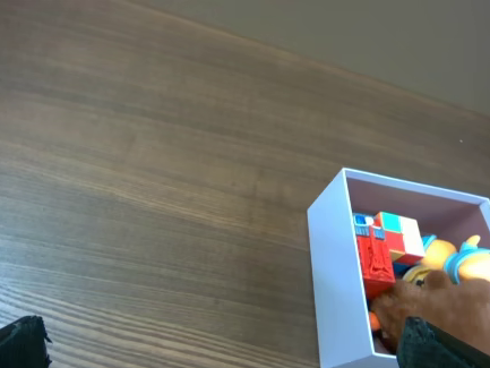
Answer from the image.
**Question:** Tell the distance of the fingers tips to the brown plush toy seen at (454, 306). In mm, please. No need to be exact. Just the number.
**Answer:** 334

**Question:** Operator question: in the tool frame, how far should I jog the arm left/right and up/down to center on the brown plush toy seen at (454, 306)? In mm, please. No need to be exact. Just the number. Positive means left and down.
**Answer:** -216, 164

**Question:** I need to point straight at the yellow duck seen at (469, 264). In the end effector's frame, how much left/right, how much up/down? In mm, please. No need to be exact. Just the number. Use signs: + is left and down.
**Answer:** -256, 152

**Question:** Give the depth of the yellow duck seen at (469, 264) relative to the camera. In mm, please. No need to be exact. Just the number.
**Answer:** 381

